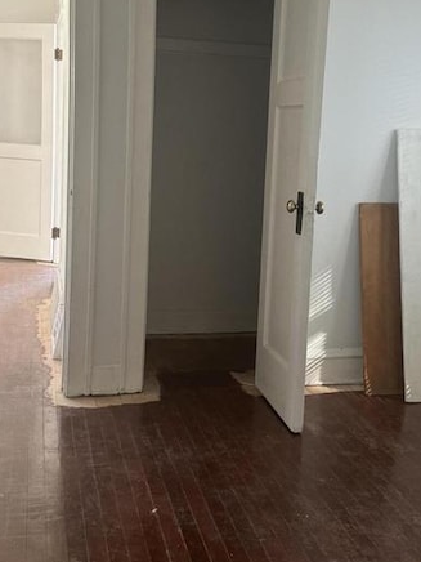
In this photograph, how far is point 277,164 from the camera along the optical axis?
3810 mm

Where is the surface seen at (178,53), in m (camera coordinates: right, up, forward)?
(-0.21, 1.48, 4.91)

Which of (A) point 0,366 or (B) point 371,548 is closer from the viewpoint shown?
(B) point 371,548

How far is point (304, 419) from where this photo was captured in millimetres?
3780

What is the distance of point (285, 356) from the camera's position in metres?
3.70

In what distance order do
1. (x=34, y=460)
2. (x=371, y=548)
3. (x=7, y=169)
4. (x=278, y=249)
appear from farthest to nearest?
1. (x=7, y=169)
2. (x=278, y=249)
3. (x=34, y=460)
4. (x=371, y=548)

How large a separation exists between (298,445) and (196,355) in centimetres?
137

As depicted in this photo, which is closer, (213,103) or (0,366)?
(0,366)

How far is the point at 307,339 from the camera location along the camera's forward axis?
3.76 meters

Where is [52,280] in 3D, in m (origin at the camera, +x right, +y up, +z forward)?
(-1.29, 0.01, 6.36)

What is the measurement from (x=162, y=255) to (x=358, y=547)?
9.22 ft

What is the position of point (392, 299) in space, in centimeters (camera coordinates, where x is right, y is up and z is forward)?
(99, -10, 418)

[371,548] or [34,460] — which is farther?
[34,460]

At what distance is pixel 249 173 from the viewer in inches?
204

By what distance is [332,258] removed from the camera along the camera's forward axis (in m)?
4.13

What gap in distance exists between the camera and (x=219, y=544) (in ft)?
8.78

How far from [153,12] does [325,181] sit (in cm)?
123

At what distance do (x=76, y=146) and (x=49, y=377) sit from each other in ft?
4.12

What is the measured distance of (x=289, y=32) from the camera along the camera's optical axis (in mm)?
3611

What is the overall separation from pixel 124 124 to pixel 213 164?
1509 millimetres

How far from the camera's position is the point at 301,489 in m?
3.09

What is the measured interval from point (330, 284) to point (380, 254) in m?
0.32

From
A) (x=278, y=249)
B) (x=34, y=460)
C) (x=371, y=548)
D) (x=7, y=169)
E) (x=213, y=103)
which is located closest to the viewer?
(x=371, y=548)
